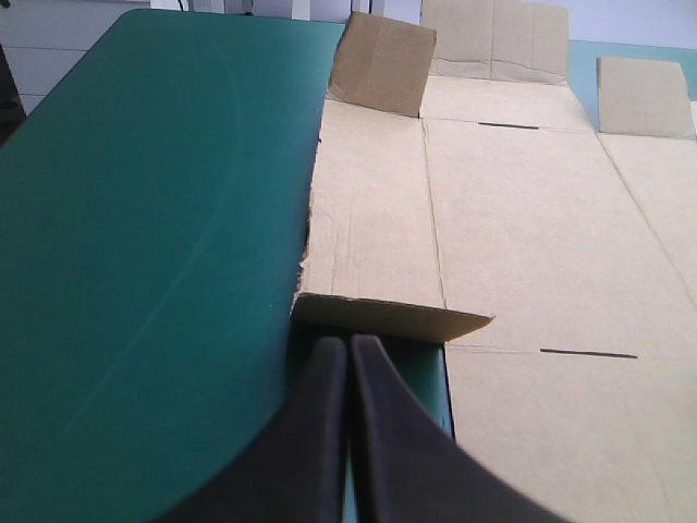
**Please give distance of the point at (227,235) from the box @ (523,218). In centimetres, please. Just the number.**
24.1

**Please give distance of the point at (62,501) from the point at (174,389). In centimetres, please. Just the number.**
7.1

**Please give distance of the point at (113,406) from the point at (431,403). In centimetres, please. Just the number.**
17.4

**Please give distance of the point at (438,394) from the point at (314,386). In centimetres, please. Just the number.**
23.9

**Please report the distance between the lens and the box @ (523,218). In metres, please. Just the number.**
0.449

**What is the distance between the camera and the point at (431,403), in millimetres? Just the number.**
310

